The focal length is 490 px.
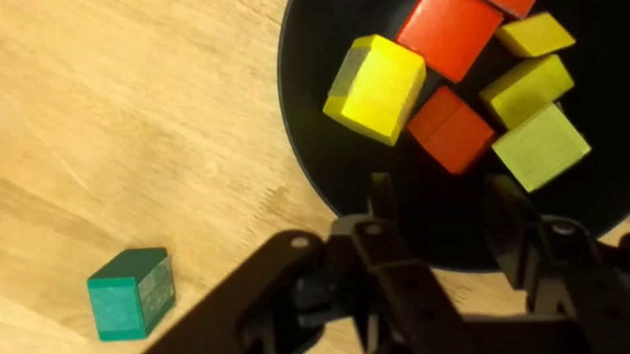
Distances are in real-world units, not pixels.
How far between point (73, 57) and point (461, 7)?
211 millimetres

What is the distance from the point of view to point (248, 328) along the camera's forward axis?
9.2 centimetres

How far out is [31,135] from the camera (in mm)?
299

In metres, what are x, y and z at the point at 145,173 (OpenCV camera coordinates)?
(-0.098, -0.002, 0.296)

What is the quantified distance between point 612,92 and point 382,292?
18.2 centimetres

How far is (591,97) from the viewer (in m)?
0.222

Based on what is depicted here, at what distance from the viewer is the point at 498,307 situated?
28.9 cm

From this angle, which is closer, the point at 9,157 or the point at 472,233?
the point at 472,233

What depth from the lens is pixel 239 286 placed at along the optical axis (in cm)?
10.4

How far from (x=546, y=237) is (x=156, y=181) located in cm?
23.2

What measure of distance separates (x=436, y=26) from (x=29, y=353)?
1.078ft

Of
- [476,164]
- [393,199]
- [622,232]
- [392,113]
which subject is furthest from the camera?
[622,232]

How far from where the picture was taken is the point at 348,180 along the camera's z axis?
0.739ft

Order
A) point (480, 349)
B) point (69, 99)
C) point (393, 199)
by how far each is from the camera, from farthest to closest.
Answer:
point (69, 99)
point (393, 199)
point (480, 349)

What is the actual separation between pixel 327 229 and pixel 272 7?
0.419 feet

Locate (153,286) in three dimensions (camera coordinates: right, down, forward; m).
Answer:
(-0.090, 0.062, 0.287)

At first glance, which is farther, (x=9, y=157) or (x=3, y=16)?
(x=9, y=157)

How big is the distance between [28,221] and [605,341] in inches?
12.78

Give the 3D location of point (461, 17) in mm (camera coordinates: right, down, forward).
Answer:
(64, -70, 209)

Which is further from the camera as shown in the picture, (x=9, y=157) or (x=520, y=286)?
(x=9, y=157)

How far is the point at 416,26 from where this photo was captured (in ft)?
0.691

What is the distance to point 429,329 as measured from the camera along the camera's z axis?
0.082m

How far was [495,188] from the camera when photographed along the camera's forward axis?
15.8cm
